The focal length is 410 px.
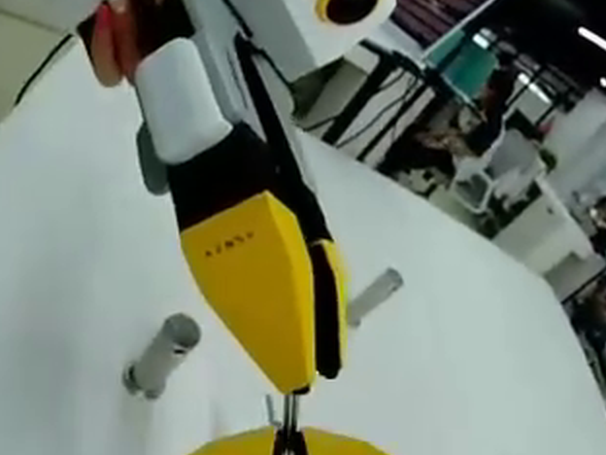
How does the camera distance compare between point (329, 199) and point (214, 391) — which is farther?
point (329, 199)

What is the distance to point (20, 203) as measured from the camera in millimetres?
238

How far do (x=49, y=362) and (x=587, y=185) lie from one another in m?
6.225

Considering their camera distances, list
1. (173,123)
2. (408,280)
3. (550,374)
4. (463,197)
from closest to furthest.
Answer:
1. (173,123)
2. (408,280)
3. (550,374)
4. (463,197)

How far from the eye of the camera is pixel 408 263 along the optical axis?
1.712 feet

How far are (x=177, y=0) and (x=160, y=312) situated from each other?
0.202 m

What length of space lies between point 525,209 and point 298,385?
389.8 centimetres

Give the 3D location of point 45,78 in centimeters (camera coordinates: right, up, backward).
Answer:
(-25.9, 15.6, -33.9)

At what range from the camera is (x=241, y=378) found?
26.0 cm

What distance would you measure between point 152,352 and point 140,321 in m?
0.060

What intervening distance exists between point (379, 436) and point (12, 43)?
7.443ft

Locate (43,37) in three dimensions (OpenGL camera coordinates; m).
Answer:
(-1.385, 1.061, -1.735)

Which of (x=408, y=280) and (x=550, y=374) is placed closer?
(x=408, y=280)

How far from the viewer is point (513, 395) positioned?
1.537 feet

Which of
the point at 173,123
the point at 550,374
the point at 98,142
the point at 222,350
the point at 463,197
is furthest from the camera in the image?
the point at 463,197

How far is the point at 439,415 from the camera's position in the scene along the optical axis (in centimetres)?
35.5

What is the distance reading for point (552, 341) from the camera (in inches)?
28.16

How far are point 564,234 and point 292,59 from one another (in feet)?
12.396

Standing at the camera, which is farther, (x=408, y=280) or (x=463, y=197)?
(x=463, y=197)

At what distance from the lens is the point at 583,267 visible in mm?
3472

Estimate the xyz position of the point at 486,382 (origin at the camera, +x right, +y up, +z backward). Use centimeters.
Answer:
(23.1, -18.7, -44.7)

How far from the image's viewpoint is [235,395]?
0.247 m

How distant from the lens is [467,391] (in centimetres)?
40.9
